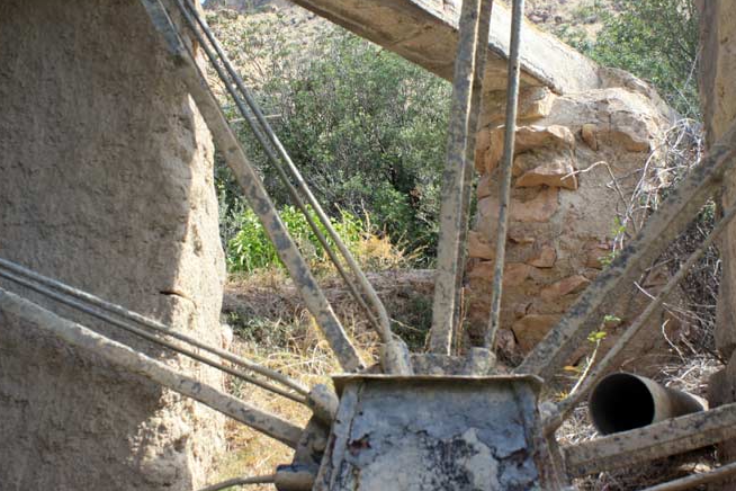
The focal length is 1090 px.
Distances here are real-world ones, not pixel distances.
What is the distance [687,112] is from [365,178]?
3.06 meters

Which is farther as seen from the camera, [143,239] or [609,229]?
[609,229]

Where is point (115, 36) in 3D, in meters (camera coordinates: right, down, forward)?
(-0.90, -0.74, 3.92)

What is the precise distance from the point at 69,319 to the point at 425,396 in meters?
1.54

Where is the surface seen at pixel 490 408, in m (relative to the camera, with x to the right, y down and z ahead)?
(0.30, 0.40, 2.65)

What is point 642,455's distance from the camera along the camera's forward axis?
9.83 ft

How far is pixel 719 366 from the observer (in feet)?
16.1

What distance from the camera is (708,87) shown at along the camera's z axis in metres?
4.31

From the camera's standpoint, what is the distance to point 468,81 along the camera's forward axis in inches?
139

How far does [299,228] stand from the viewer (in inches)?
332

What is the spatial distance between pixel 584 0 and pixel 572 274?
489 inches

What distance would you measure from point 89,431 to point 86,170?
2.96 feet

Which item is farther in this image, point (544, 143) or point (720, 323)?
point (544, 143)

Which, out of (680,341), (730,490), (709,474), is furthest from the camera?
(680,341)

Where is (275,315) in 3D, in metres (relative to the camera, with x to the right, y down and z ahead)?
(-0.62, 0.47, 7.33)

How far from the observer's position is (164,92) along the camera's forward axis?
3897 millimetres

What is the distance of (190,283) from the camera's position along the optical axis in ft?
12.5

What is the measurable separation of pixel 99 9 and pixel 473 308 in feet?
12.9

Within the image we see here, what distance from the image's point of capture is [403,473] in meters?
2.47

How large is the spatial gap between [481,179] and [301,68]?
16.7ft

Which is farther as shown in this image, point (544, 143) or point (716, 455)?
point (544, 143)

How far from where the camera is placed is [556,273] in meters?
6.99

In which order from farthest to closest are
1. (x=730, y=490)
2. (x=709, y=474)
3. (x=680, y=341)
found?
(x=680, y=341), (x=730, y=490), (x=709, y=474)
